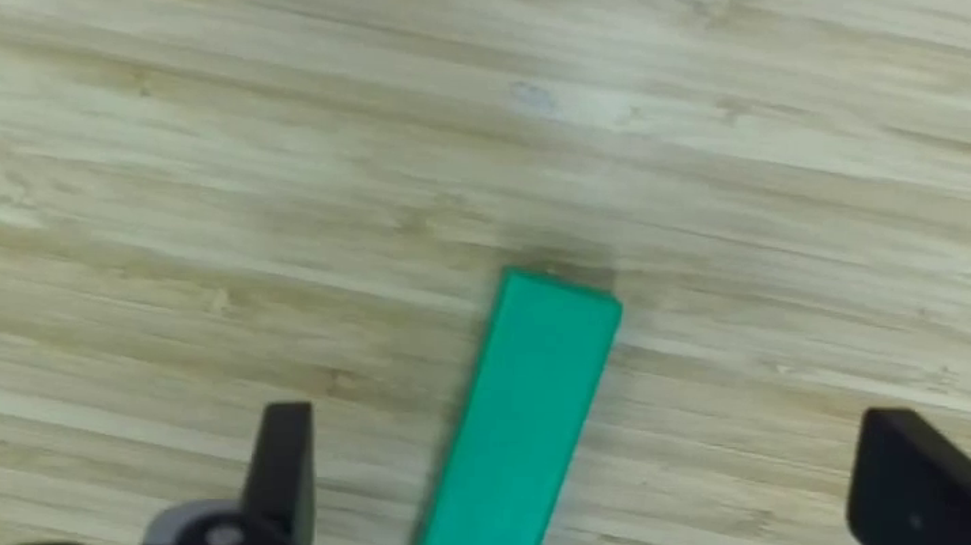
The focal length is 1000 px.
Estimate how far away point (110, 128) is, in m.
0.248
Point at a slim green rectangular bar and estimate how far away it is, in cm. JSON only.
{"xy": [551, 325], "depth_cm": 23.8}
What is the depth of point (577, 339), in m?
0.238
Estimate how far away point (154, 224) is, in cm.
25.3
